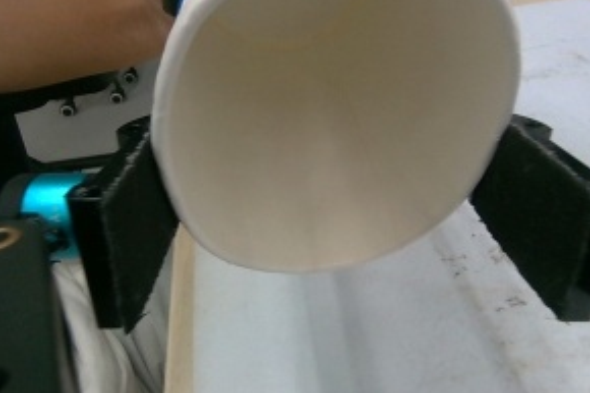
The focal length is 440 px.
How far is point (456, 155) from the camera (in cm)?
10.2
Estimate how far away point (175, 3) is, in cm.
13.4
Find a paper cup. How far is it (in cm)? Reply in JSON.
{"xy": [336, 88], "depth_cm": 14.2}
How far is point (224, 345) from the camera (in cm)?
21.9
